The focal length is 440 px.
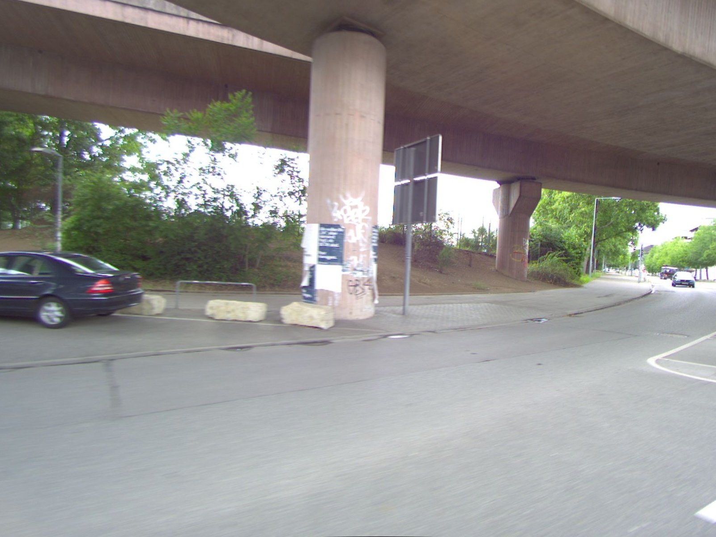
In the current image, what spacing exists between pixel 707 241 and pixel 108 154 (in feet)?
302

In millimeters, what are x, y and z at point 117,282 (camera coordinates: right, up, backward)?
(-4992, -288, -9487)

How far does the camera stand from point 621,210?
44.7 metres

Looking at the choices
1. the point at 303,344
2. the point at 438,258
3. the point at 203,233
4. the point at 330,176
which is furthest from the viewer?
the point at 438,258

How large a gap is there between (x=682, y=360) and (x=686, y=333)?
3.84m

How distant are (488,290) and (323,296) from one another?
1086 centimetres

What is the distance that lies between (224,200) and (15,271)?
28.1ft

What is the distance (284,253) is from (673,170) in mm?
25714

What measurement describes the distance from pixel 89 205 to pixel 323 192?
10.0m

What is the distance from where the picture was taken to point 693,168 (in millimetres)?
27721

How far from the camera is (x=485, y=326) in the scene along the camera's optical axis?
10930 millimetres

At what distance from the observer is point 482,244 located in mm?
34251

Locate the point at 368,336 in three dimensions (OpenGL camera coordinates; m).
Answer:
(0.23, -1.36, -9.22)

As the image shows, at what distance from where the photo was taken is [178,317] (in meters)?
10.2

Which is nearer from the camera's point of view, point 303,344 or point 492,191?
point 303,344

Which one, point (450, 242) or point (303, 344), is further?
point (450, 242)

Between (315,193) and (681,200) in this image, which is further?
(681,200)

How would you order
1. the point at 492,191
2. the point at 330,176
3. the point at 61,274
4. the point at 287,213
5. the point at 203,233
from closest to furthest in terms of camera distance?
1. the point at 61,274
2. the point at 330,176
3. the point at 203,233
4. the point at 287,213
5. the point at 492,191

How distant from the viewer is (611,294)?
20746 millimetres

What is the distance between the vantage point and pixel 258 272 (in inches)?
704

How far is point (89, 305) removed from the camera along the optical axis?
8.97 metres

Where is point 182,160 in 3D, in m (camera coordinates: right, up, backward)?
(-5.96, 3.53, -15.44)

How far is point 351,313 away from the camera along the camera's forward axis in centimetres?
1133
